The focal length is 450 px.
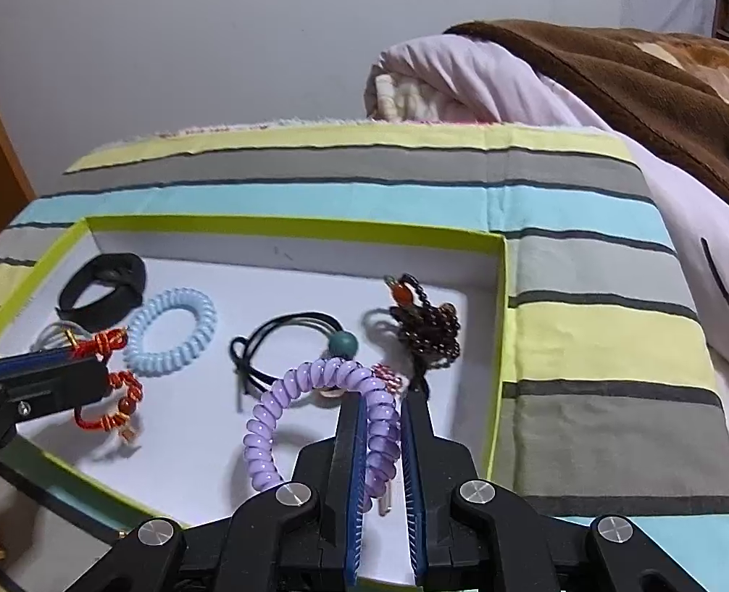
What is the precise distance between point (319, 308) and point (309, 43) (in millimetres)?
1150

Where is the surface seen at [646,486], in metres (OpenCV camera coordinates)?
(0.104, 0.071, 0.131)

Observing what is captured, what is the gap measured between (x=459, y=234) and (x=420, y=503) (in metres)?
0.143

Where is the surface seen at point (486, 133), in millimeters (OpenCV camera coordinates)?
(98, -131, 333)

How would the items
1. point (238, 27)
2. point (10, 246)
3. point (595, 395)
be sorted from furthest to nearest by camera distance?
1. point (238, 27)
2. point (10, 246)
3. point (595, 395)

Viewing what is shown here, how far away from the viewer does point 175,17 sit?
37.21 inches

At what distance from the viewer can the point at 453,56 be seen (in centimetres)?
51.7

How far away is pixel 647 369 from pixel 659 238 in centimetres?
10.6

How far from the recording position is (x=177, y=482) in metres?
0.160

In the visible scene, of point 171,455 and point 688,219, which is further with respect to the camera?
point 688,219

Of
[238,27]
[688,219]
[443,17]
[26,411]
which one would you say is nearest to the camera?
[26,411]

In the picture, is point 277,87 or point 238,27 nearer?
point 238,27

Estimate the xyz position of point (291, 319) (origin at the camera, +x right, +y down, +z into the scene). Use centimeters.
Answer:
(-3.5, 1.1, 21.5)

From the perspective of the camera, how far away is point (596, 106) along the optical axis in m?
0.437

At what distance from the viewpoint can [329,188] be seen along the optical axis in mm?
303

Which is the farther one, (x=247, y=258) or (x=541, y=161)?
(x=541, y=161)

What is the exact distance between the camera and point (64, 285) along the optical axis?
0.242 metres

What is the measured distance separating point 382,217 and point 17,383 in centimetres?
21.6

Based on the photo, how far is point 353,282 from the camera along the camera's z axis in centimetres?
23.0

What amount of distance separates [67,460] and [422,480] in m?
0.181

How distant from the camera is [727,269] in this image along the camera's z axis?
258 mm

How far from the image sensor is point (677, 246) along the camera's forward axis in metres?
0.289

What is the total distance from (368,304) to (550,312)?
0.088 m
